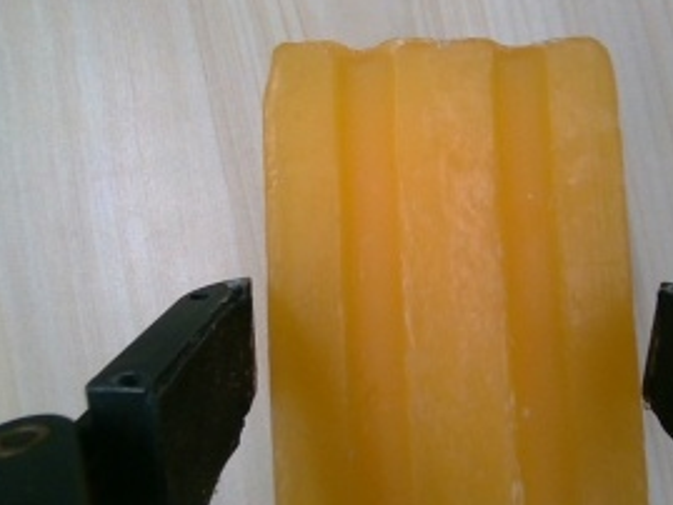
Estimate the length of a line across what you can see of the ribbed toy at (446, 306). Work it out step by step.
Actual size ≈ 6.7 cm
Edges: (268, 312), (633, 301)
Size in the image = √((633 - 268)² + (312 - 301)²) = 365 px
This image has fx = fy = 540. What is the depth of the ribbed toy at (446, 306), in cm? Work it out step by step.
Distance = focal length × actual size / size in the image = 540 × 6.7 / 365 = 9.9 cm
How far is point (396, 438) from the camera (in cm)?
10.1
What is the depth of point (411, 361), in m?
0.10
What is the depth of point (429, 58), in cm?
10.7
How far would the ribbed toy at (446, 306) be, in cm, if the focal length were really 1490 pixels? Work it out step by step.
Distance = focal length × actual size / size in the image = 1490 × 6.7 / 365 = 27.4 cm
